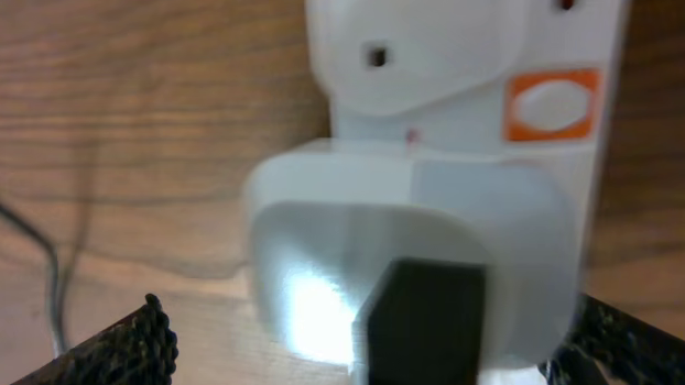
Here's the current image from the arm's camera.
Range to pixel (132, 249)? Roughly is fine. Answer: Depth: 17 centimetres.
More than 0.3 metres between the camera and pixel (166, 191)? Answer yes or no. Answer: No
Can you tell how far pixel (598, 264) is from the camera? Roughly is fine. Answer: Roughly 11 centimetres.
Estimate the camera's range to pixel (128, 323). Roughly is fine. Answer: Its depth is about 8 centimetres.
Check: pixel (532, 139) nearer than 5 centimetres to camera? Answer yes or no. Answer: No
